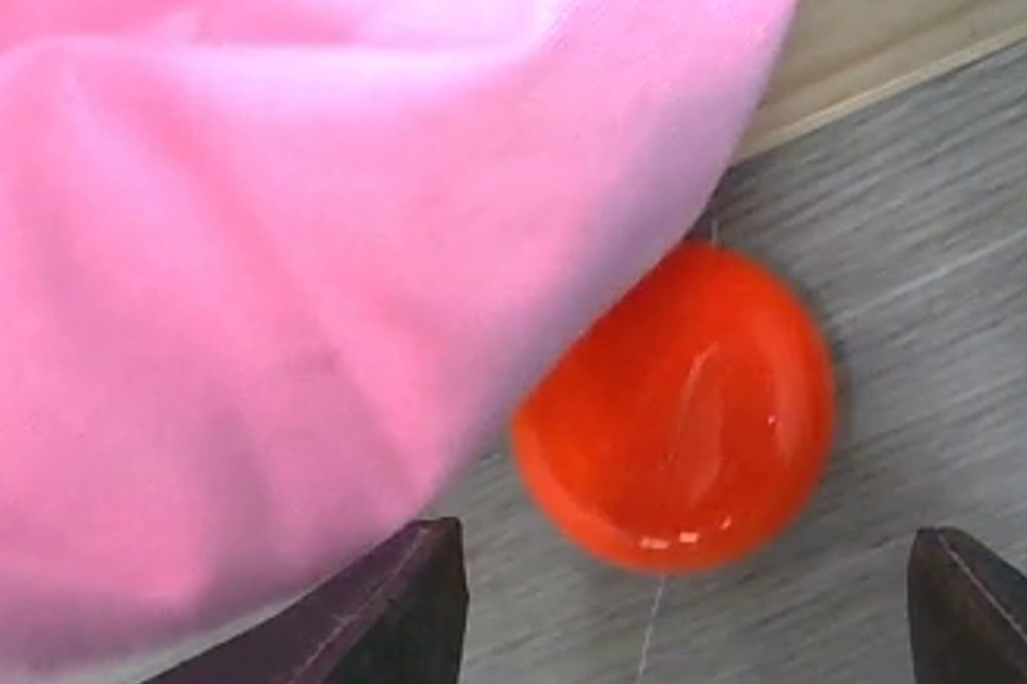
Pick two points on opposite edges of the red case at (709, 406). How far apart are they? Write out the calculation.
Real size ≈ 4.8 cm
Edges: (574, 542), (808, 308)
Size in pixels = √((808 - 574)² + (542 - 308)²) = 331 px
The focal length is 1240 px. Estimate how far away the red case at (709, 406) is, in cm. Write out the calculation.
Depth = focal length × real size / size in pixels = 1240 × 4.8 / 331 = 18.0 cm
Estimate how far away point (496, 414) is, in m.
0.14
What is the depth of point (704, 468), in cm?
17.6
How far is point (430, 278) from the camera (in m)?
0.13
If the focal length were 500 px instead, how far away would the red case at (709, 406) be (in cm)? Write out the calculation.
Depth = focal length × real size / size in pixels = 500 × 4.8 / 331 = 7.3 cm
